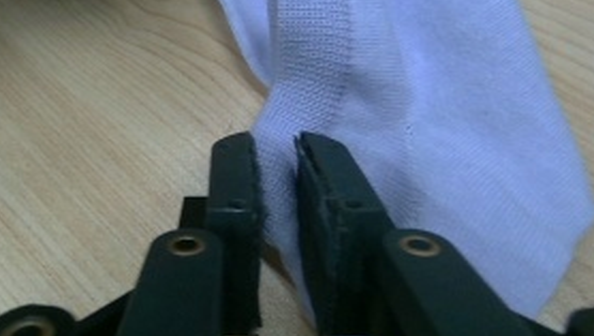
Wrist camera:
Prompt: The spot at <75, 112> is how far from the camera?
Response: 12.1 centimetres

Prompt: Checking: how far is the spot at <137, 48> from my camera right now?
Response: 12.9 centimetres

Prompt: What depth does the camera see the spot at <35, 294> at?
Response: 10.3 centimetres

Prompt: What depth would a depth sensor at the camera report for the spot at <120, 20>?
Response: 13.2 centimetres

Prompt: Judging from the image, how far is the spot at <120, 20> from the spot at <18, 187>?
Response: 5.7 centimetres

